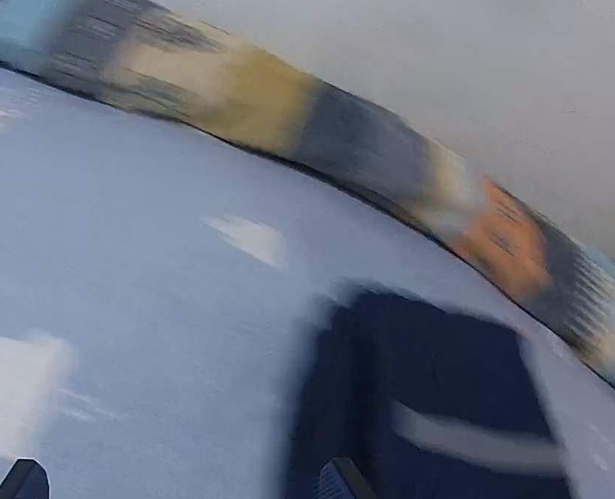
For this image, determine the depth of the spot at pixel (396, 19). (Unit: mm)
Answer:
Looks like 1035 mm.
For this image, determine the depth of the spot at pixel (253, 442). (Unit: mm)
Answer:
Looks like 259 mm.
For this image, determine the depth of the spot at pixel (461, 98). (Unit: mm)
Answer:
Looks like 1131 mm.
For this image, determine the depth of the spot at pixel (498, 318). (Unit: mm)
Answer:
Looks like 649 mm.
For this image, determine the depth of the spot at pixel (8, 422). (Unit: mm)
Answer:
Looks like 187 mm.
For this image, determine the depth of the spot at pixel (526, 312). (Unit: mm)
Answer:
Looks like 758 mm.
